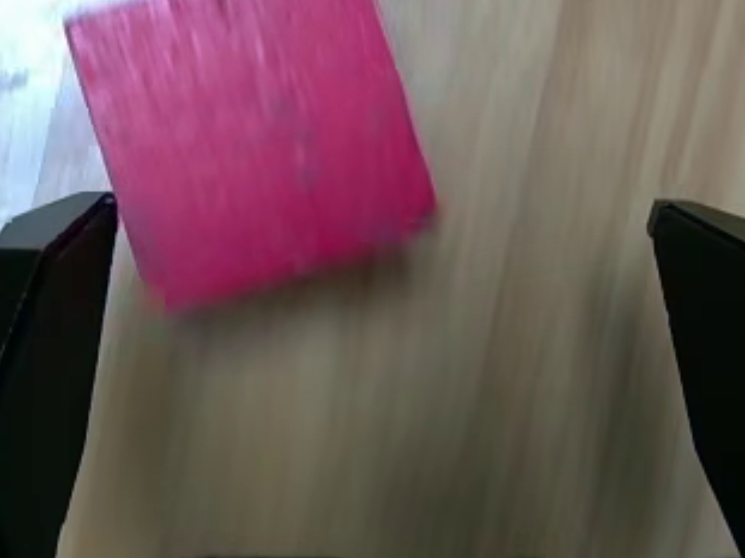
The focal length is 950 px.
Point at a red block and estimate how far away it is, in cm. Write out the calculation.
Location: (247, 101)
Edges: (109, 170), (398, 83)
Size in pixels = sqrt((398 - 109)^2 + (170 - 83)^2) = 302 px
Physical size: about 3.8 cm
Distance from the camera = focal length * physical size / size in pixels = 950 * 3.8 / 302 = 12.0 cm
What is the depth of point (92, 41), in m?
0.120
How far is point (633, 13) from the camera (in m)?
0.160
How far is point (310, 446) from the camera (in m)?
0.158
